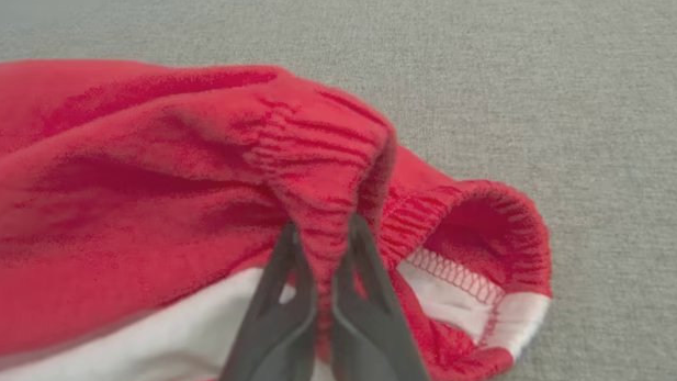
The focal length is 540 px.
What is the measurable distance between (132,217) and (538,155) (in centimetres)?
14.5

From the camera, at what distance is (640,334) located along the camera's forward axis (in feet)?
0.507

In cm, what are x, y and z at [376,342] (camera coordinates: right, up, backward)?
(0.5, -2.1, -7.4)

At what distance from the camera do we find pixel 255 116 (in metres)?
0.111

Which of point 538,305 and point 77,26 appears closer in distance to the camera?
point 538,305

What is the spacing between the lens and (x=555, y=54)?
246mm

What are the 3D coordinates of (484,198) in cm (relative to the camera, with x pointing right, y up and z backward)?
(3.9, -0.2, -15.0)

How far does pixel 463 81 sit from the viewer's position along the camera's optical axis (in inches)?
9.25

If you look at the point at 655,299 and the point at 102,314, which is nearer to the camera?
the point at 102,314

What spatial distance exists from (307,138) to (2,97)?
0.103 meters

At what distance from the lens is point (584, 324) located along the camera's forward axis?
6.18 inches

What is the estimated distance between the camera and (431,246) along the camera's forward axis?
0.162m

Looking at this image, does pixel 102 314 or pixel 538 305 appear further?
pixel 538 305

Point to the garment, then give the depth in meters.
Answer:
[49,224], 0.122 meters

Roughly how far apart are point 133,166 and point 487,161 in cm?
13.0

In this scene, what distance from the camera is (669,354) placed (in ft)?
0.494

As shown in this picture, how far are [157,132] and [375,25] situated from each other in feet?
0.599

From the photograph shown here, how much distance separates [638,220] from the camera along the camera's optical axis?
0.180 metres
